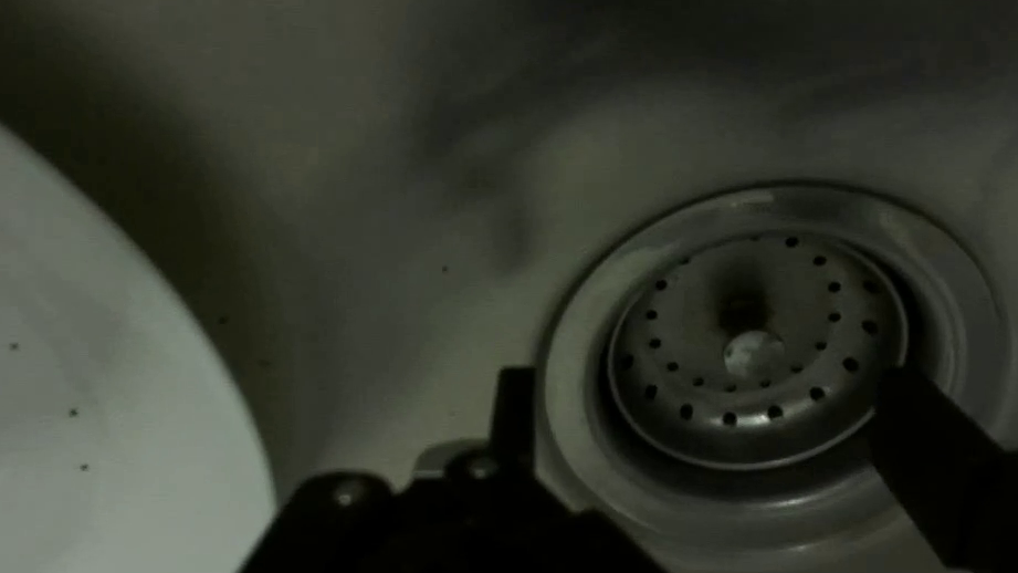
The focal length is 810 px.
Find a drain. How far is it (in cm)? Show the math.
Location: (756, 344)
Edge pixels: (610, 385), (905, 319)
Size in pixels = √((905 - 610)² + (385 - 319)²) = 302 px
Actual size ≈ 7.4 cm
Depth = focal length × actual size / size in pixels = 810 × 7.4 / 302 = 19.8 cm
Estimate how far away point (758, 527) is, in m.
0.23
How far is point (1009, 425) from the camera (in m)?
0.21
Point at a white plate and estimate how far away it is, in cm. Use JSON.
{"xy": [59, 490], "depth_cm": 20.3}
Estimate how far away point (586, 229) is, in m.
0.18
